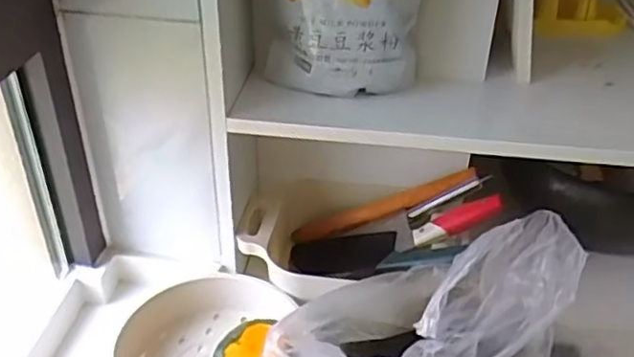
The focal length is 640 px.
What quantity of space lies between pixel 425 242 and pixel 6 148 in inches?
20.32

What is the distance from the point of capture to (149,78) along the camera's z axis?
0.73m

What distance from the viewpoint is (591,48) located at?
1.01 m

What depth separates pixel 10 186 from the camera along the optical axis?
779mm

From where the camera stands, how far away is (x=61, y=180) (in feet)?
2.47

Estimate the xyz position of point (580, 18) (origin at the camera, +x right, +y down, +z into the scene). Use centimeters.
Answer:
(40.1, -24.3, 98.5)

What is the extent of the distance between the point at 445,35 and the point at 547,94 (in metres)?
0.19

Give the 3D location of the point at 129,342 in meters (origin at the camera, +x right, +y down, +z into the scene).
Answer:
(-0.222, 0.194, 0.762)

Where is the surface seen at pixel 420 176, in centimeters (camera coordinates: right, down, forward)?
(14.6, -0.3, 90.8)

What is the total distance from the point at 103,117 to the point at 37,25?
143mm

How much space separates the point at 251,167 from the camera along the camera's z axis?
84.3cm

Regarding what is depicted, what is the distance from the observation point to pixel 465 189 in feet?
2.75

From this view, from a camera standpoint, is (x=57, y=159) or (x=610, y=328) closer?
(x=57, y=159)

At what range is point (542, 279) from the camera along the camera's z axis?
609 mm

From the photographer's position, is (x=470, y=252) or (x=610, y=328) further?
(x=610, y=328)

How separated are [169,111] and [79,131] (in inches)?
4.17

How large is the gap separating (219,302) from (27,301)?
0.827 ft

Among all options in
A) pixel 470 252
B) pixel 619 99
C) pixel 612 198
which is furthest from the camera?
pixel 612 198

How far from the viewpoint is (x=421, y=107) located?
786mm

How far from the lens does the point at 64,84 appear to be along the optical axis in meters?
0.70

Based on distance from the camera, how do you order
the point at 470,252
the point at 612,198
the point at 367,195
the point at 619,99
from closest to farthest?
the point at 470,252 → the point at 619,99 → the point at 612,198 → the point at 367,195

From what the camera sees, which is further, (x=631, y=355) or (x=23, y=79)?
(x=631, y=355)

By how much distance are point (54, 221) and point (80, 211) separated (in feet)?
0.12
